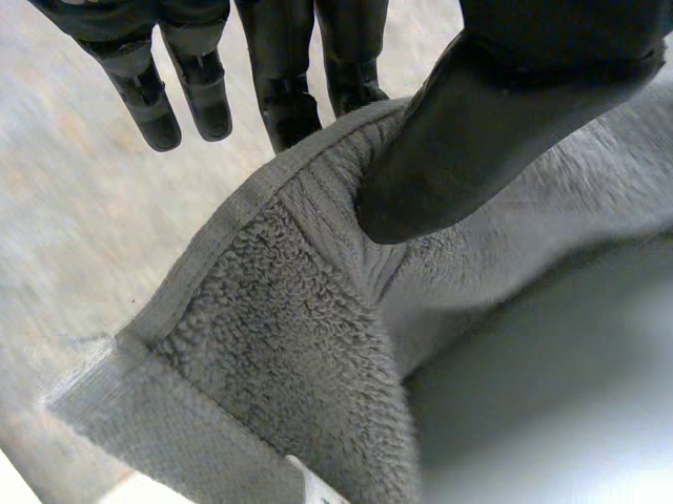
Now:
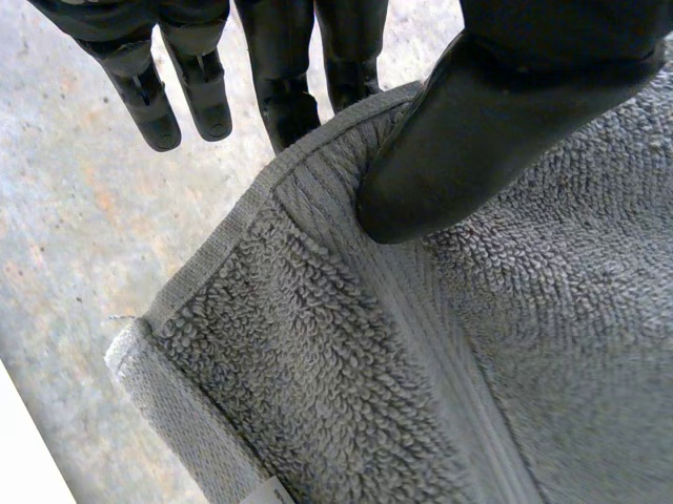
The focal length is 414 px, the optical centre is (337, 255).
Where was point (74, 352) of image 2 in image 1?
out of view
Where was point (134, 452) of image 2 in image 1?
[30, 336]
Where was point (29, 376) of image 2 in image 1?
out of view
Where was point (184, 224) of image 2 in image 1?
[79, 71]
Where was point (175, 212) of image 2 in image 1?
[65, 55]
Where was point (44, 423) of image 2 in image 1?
out of view
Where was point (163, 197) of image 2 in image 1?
[48, 35]
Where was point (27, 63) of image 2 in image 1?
out of view
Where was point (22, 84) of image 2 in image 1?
out of view
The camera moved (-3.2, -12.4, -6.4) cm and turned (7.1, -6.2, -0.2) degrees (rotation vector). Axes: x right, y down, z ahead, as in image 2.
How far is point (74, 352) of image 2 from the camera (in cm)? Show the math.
In image 1: out of view, so can't triangulate
Depth ≈ 61.0 cm
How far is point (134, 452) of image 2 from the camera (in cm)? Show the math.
In image 1: (30, 336)
Lens distortion: small
Without the rotation = (30, 336) rotated by (-7.1, 6.2, 0.2) degrees = (86, 382)
Parallax in y = 382 − 452 = -70 px
Pixels from centre = 382 − 255 = 127 px
Depth = (focal length × move down − pixels from centre × move ahead) / parallax = (414 × (-12.4) − 127 × (-6.4)) / (-70) = (-5133.6 − (-812.8)) / (-70) = -4320.8 / (-70) = 61.7 cm
